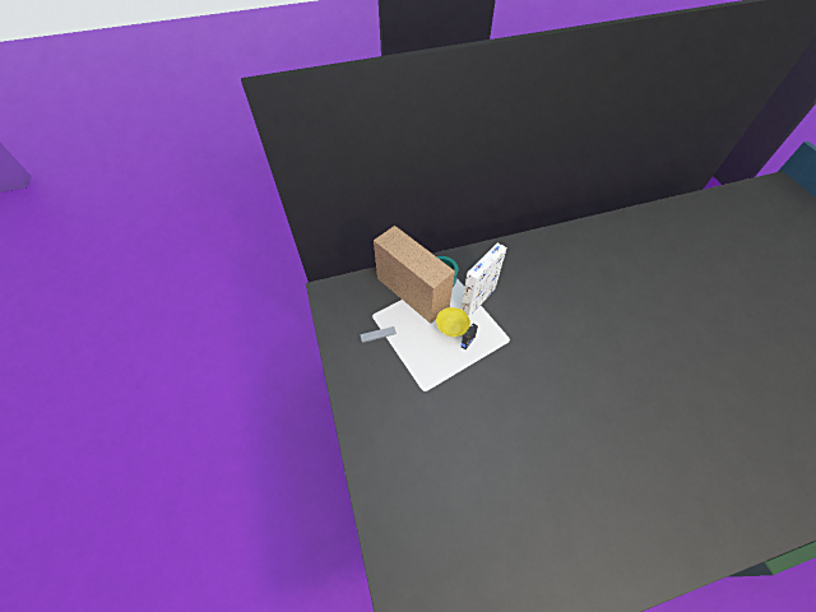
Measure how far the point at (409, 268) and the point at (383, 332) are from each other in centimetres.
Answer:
20.5
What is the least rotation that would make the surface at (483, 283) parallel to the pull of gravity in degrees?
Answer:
0
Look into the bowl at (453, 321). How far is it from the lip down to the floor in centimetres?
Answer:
3.3
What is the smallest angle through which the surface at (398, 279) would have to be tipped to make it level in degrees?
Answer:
90
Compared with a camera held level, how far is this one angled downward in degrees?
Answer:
56
